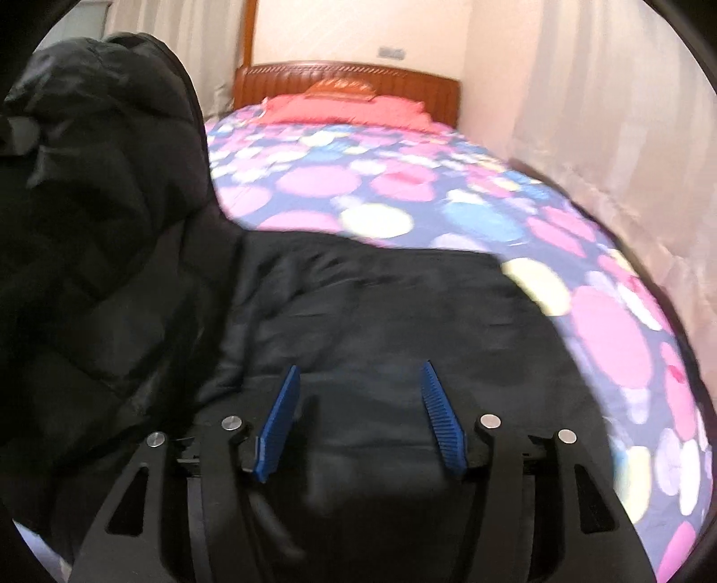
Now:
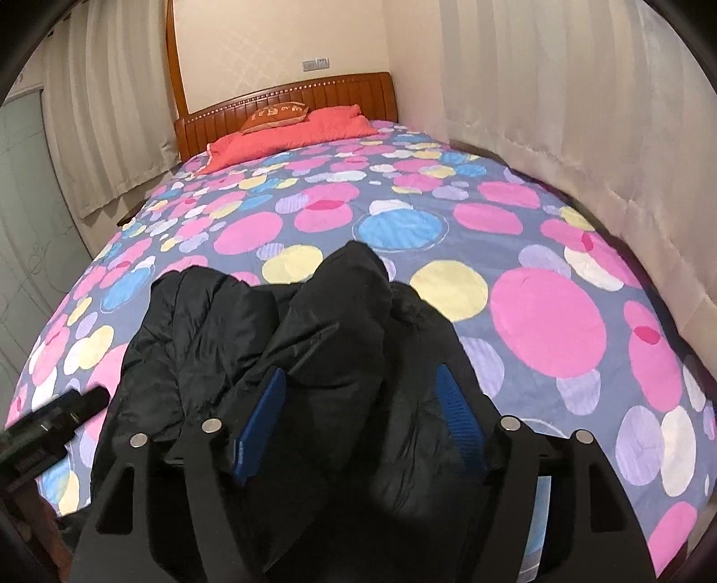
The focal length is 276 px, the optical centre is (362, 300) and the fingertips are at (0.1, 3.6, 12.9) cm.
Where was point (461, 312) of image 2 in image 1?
[551, 310]
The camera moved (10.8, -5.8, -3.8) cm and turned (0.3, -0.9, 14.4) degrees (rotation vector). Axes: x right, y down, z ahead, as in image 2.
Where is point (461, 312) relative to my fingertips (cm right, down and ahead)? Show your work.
In image 1: (551, 310)
Lens distortion: too large to triangulate
Depth by eye ≈ 30.6 cm
Right of the camera ≈ 11.5 cm
Down from the camera ≈ 1.4 cm
Offset = (right, down, depth) − fingertips = (11.5, 1.4, 30.6) − (0.1, 3.6, 12.9) = (11.4, -2.2, 17.7) cm
If I closed now, would that point be between the fingertips? no
